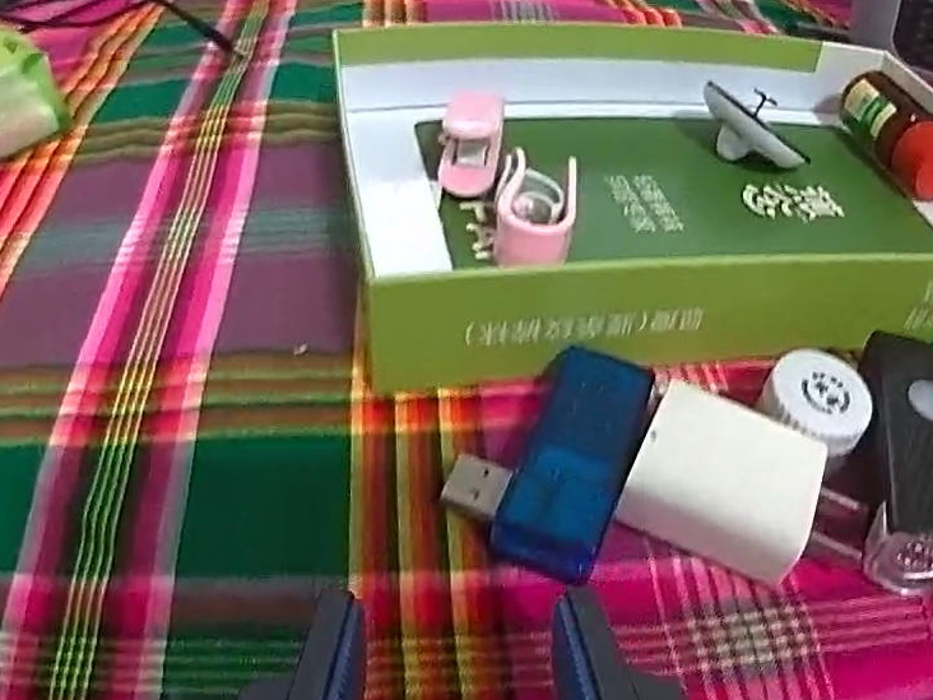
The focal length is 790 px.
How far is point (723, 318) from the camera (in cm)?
18.2
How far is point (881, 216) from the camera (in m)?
0.250
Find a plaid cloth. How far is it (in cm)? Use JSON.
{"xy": [10, 472], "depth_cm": 16.7}
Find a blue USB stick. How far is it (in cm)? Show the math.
Pixel: (556, 508)
Opposite edges: (526, 445), (622, 483)
Apparent size = √((622 - 526)² + (483 - 445)²) = 103 px
Physical size ≈ 2.1 cm
Distance = focal length × physical size / apparent size = 790 × 2.1 / 103 = 16.1 cm
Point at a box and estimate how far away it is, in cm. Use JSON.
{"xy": [846, 300], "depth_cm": 18.5}
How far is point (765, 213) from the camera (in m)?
0.244
